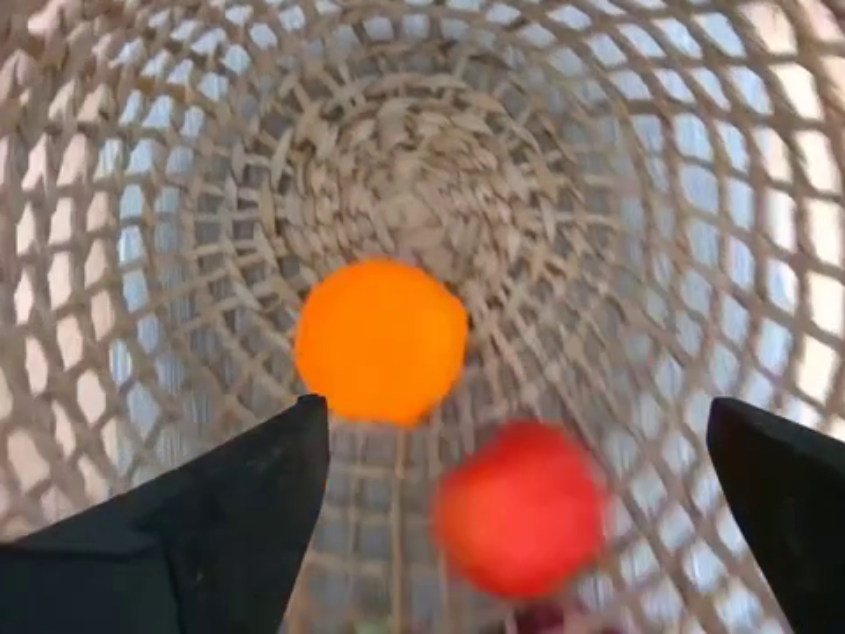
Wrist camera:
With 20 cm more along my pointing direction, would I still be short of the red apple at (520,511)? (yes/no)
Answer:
No
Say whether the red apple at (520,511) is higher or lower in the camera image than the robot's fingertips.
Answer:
Lower
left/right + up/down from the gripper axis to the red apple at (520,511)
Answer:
0.6 cm right, then 8.1 cm down
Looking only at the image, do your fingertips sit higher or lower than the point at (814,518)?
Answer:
Higher
